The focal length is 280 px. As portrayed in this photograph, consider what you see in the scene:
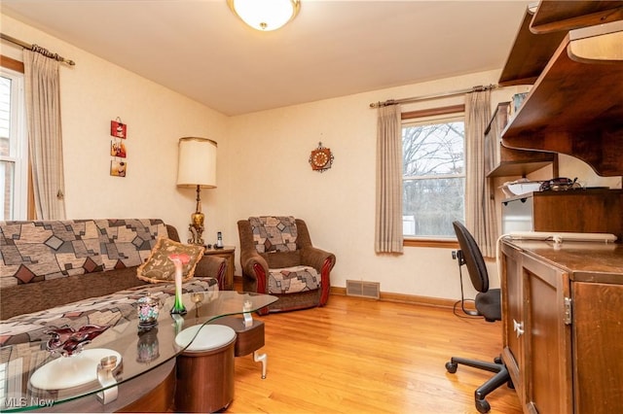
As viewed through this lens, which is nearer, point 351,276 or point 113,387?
point 113,387

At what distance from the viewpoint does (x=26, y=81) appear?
217cm

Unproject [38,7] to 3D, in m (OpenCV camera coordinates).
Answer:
(-1.99, -1.46, 2.03)

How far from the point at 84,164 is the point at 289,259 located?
2.27 m

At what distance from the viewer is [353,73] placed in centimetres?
301

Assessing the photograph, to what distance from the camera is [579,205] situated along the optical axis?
138cm

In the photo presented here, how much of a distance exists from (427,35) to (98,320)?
3160mm

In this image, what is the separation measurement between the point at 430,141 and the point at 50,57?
3.71 meters

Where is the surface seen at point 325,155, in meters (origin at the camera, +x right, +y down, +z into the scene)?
(0.19, -0.67, 3.66)

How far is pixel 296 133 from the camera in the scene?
389 cm

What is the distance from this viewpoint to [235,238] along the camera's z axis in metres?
4.34

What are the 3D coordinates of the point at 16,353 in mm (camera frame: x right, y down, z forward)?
(-1245, 617, 1172)

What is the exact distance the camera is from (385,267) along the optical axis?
3.33 meters

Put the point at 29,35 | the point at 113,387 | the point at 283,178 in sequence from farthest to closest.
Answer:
the point at 283,178, the point at 29,35, the point at 113,387

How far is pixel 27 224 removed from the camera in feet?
6.29

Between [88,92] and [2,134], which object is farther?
[88,92]

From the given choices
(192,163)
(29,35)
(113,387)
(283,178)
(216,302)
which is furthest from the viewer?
(283,178)

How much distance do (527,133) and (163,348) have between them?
203 centimetres

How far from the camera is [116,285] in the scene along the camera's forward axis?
2232 millimetres

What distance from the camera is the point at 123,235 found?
2451 mm

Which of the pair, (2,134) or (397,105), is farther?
(397,105)

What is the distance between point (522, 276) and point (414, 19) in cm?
207

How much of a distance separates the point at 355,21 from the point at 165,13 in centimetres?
144
